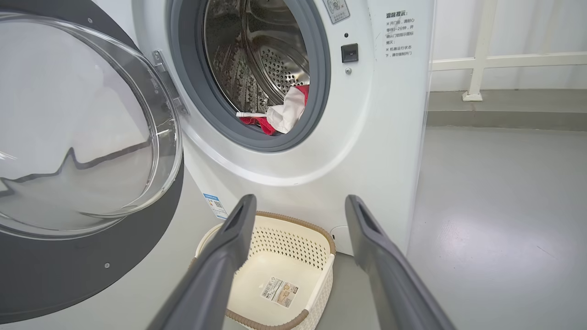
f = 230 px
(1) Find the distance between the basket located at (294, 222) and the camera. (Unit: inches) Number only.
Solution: 20.4
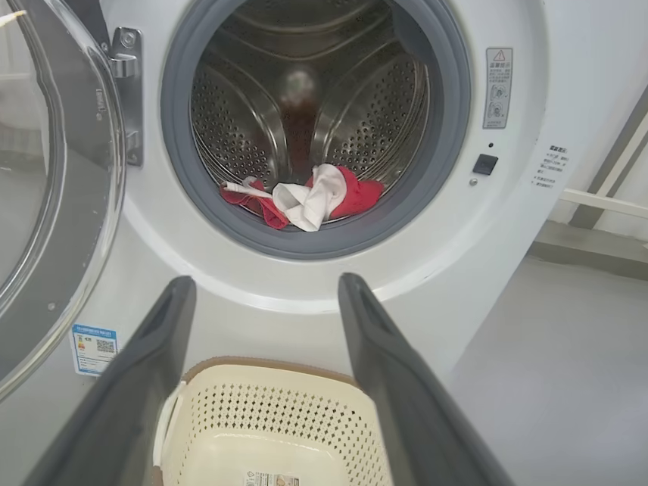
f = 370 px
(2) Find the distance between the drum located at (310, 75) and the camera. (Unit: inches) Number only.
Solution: 25.2
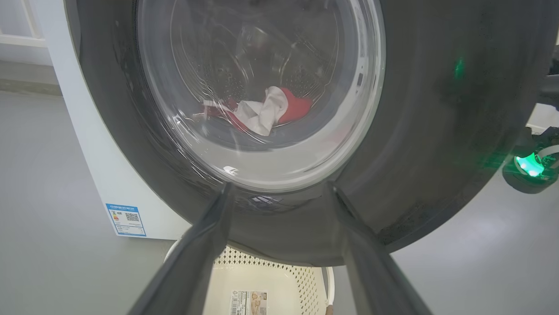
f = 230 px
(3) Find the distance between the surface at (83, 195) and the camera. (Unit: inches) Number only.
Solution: 25.0
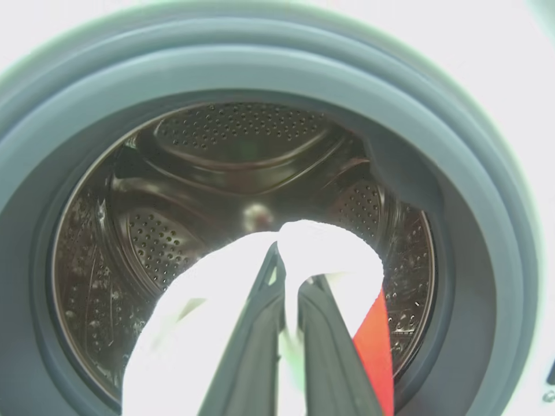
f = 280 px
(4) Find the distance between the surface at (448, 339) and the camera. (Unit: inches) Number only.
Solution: 6.7
